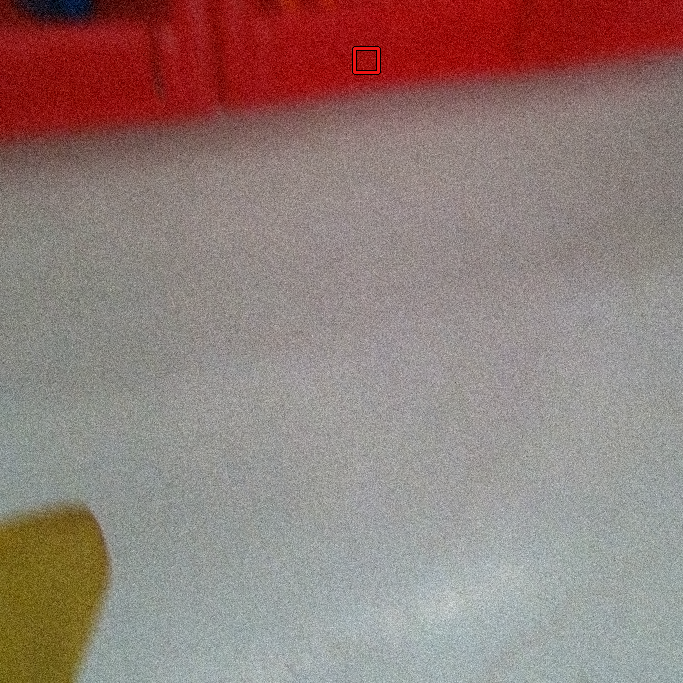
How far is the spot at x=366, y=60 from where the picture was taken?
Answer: approx. 19.8 cm
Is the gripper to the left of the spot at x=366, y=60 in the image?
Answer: no
